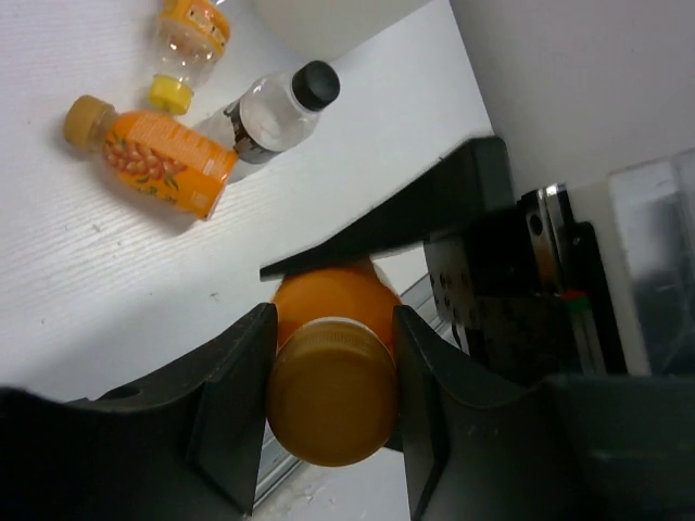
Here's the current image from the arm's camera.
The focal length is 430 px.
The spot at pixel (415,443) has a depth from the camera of 92 millimeters.
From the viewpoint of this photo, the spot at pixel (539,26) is 639 millimeters away.
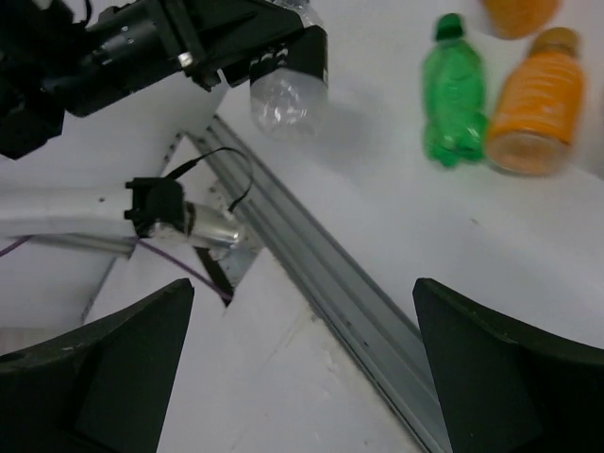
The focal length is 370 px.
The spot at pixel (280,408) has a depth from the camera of 463 millimeters.
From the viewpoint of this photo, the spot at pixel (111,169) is 834 millimeters away.
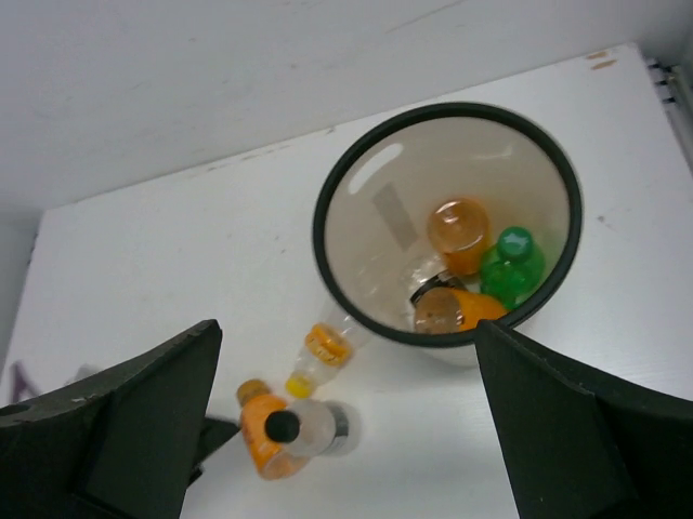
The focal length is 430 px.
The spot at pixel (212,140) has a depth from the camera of 712 millimeters.
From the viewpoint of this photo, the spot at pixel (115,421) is 84 millimeters away.
